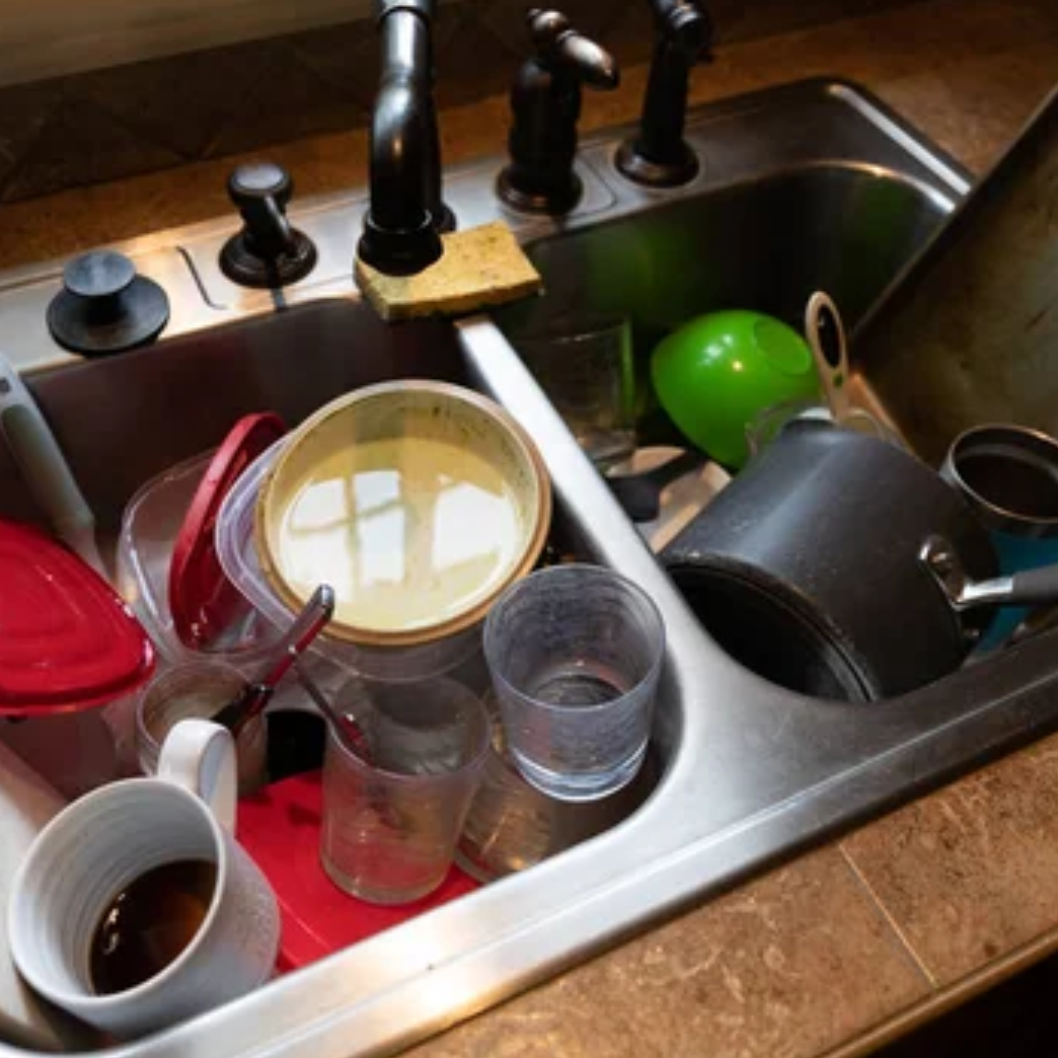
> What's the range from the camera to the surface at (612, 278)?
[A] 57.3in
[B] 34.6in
B
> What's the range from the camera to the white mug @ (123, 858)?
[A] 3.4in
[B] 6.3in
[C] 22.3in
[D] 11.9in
C
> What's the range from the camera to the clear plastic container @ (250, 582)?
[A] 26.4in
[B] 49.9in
A
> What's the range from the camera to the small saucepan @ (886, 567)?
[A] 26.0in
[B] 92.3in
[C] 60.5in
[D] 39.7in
A
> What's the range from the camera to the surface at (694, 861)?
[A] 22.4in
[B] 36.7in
A
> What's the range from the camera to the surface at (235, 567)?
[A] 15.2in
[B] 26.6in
B
